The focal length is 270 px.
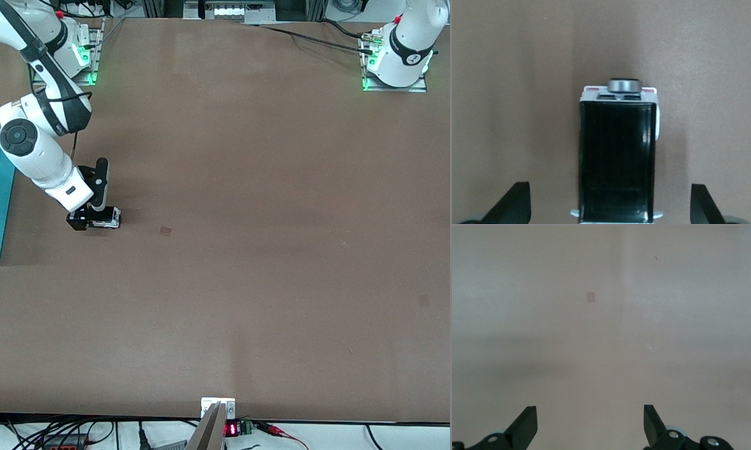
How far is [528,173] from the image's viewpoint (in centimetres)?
21.6

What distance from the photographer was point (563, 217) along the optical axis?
0.219 m

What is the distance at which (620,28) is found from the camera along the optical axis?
19.5 centimetres

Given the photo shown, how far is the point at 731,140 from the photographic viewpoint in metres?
0.200

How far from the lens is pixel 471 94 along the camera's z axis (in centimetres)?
21.0

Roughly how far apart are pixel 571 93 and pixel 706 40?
10.8cm

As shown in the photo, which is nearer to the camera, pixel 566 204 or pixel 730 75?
pixel 730 75

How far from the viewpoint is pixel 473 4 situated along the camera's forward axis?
0.660ft

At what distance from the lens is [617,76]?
200 mm

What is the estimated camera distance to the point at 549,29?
199 mm

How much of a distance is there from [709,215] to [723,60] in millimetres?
121

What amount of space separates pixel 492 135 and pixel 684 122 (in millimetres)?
143

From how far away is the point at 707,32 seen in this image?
0.626ft

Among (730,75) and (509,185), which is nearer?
(730,75)

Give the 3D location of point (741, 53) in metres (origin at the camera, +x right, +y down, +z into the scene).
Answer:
(0.104, -0.043, 0.191)

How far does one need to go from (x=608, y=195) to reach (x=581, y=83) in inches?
3.24

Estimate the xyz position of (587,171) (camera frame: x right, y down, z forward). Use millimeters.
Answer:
(-7, 34, 163)

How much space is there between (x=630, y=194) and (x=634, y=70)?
87mm

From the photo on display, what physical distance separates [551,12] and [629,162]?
120 mm

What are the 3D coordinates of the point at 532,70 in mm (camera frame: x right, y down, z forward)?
(-50, -30, 205)
